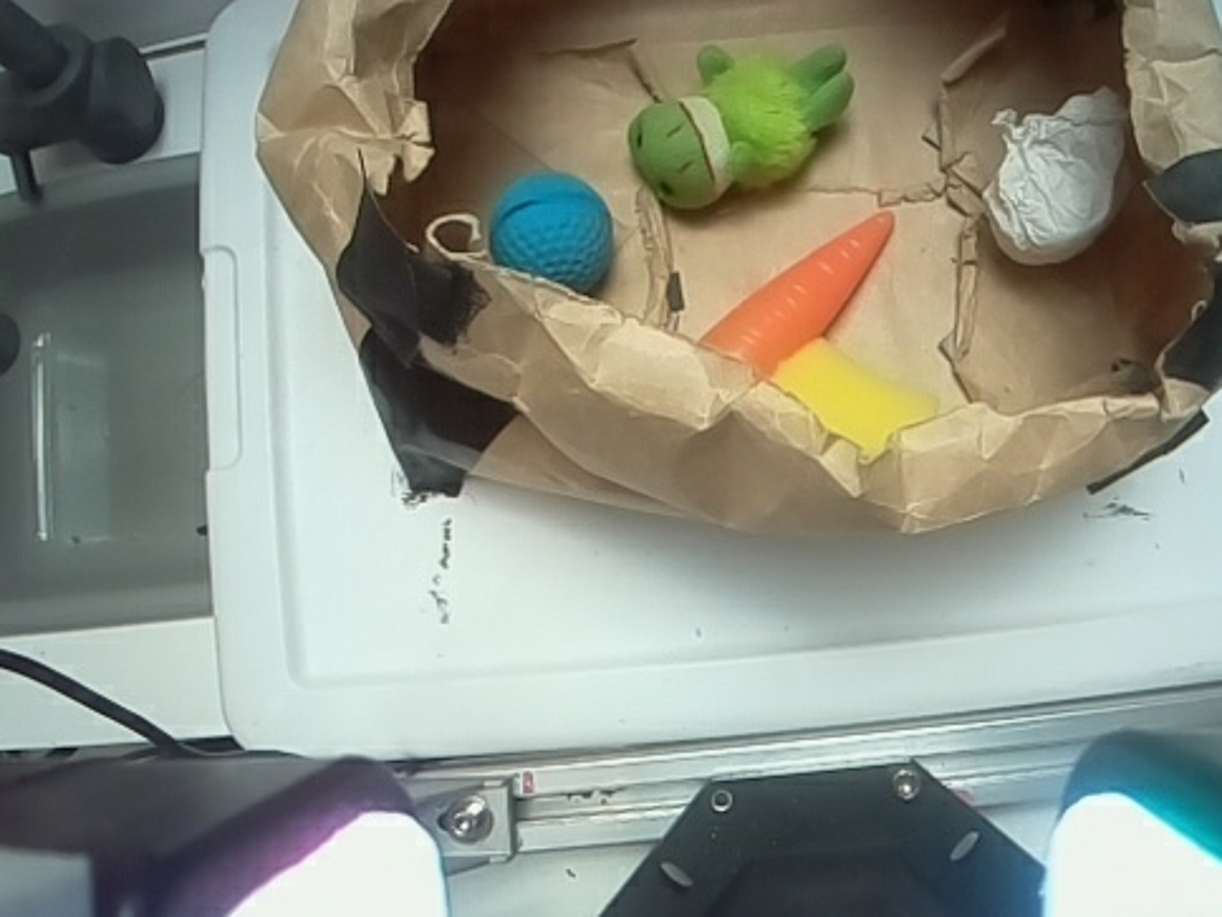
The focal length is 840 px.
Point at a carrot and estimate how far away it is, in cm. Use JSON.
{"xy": [801, 291], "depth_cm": 29.1}
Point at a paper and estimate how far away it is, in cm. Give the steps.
Location: (1056, 178)
Endpoints: (1048, 263), (1059, 109)
Size in pixels = √((1059 − 1048)² + (263 − 109)²) = 154 px
Physical size ≈ 4.7 cm
Depth = focal length × physical size / size in pixels = 840 × 4.7 / 154 = 25.6 cm
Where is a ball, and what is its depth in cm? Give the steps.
Location: (556, 226)
Endpoints: (496, 206), (616, 248)
Size in pixels = √((616 − 496)² + (248 − 206)²) = 127 px
Physical size ≈ 4.1 cm
Depth = focal length × physical size / size in pixels = 840 × 4.1 / 127 = 27.1 cm
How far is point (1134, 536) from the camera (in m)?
0.30
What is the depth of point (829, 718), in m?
0.29
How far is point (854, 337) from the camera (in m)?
0.30
